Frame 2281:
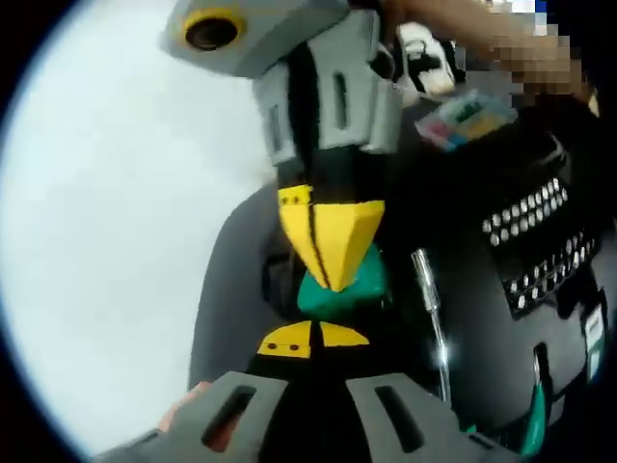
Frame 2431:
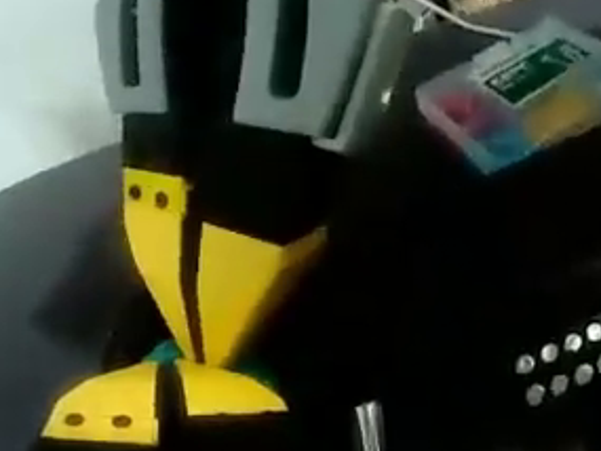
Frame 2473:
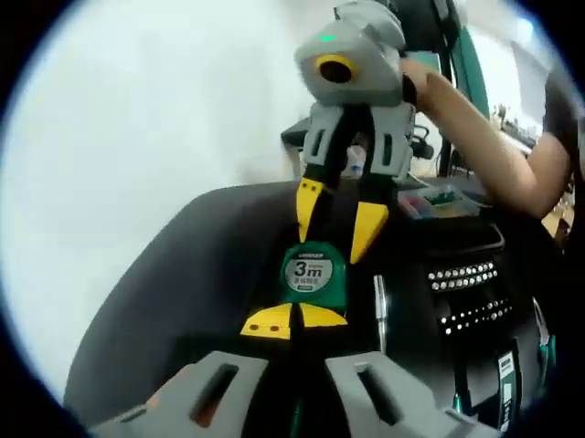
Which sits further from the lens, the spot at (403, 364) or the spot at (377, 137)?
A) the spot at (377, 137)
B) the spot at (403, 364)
A
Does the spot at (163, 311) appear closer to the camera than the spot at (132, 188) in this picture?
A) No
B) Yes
B
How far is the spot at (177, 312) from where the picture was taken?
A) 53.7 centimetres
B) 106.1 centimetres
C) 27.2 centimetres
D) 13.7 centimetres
D
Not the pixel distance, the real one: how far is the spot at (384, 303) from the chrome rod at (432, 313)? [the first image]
2.8 centimetres
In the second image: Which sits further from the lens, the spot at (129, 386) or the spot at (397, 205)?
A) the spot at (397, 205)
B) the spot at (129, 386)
A
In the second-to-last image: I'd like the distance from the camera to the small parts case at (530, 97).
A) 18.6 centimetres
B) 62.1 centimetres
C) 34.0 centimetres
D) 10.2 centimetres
A
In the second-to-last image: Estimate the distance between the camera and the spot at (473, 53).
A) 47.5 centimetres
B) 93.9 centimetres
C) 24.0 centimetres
C
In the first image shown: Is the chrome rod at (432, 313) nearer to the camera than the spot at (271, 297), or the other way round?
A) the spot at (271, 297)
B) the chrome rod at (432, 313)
B
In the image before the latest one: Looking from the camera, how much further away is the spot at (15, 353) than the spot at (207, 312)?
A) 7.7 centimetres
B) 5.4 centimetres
A
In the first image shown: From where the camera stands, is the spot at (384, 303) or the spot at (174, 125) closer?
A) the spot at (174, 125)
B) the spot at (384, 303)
B
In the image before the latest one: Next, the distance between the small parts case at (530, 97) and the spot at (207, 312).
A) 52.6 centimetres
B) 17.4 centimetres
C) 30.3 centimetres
B
